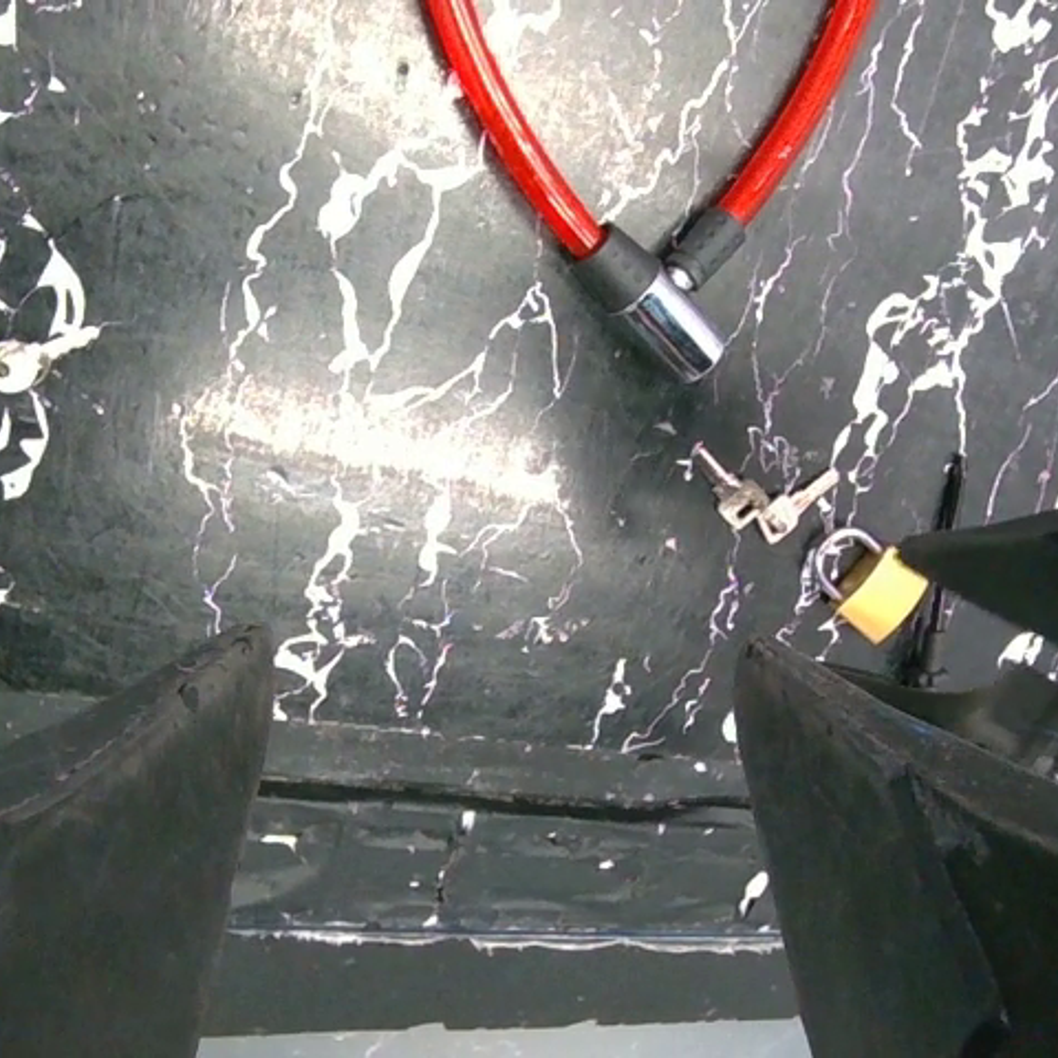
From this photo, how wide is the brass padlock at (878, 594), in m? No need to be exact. It's about 0.04 metres across.
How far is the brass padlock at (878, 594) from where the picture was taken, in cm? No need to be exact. It's roughly 41 centimetres from the lens.
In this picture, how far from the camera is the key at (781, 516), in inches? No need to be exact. 15 inches or so.
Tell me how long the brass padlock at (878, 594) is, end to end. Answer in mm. Looks like 52 millimetres.
